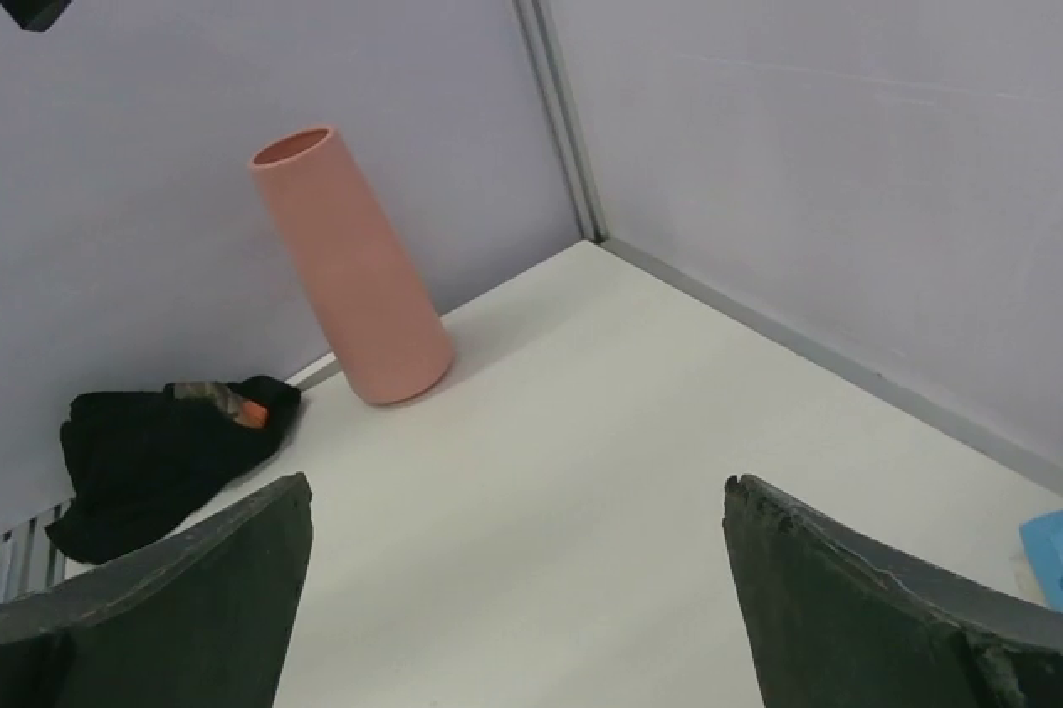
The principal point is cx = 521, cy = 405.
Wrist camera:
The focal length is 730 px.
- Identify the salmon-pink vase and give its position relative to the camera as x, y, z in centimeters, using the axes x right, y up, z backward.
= (-15.1, 11.5, -70.0)
